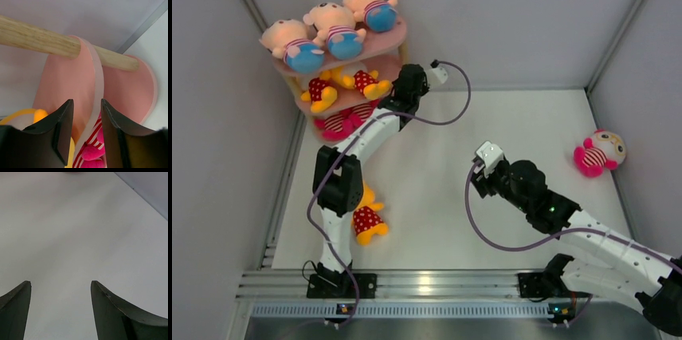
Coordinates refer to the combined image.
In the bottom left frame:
### In this picture, how far from the camera is the smooth table at x=57, y=221?
41.6 cm

### Check whether the distance from the camera to point x=13, y=250 is below 23 cm.
no

### Hey, which is nearer the camera, point x=128, y=313 or point x=46, y=306?
point x=128, y=313

### Point x=20, y=250 is less than 80 cm from camera, true?
yes

### Compute the depth of point x=91, y=327 in camera coordinates.
34.2 cm

### how far away is point x=79, y=267 from the camera in this shot
38.7 cm

